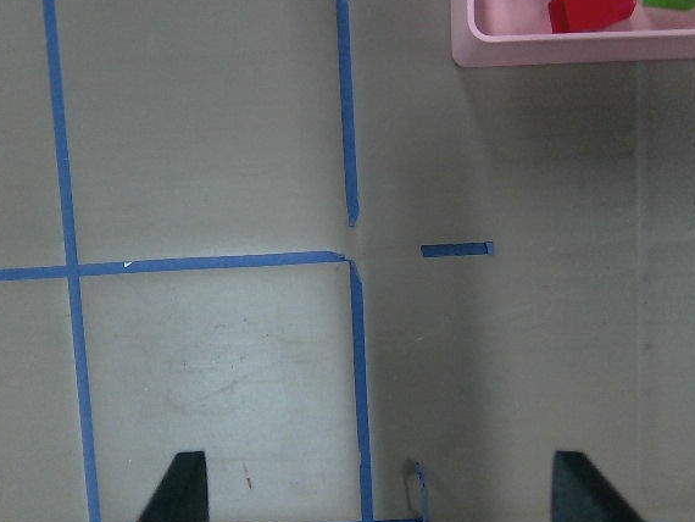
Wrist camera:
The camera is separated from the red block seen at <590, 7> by 16.9 in.
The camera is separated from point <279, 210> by 18.7 in.
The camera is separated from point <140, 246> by 18.9 in.
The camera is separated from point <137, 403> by 19.4 in.
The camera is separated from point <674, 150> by 18.4 in.
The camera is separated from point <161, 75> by 18.3 in.
